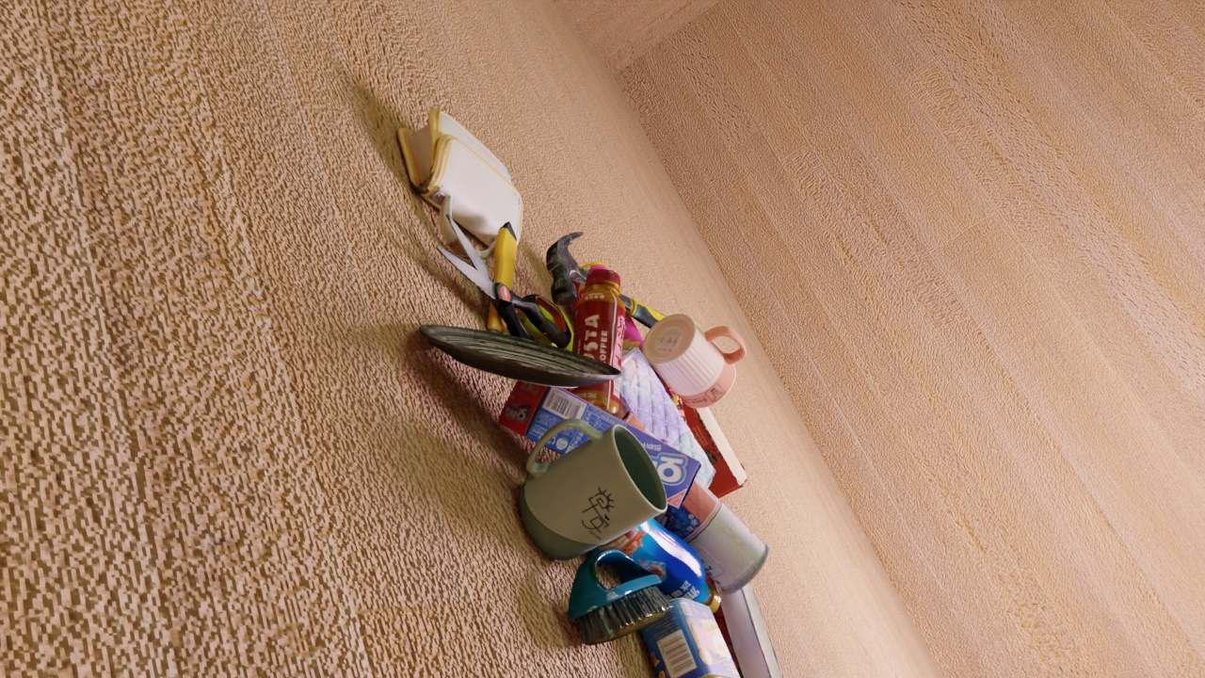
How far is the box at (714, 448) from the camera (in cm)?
130.4
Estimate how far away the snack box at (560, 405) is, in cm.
82.5
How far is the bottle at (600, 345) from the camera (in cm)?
96.3
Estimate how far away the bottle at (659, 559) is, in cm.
86.5
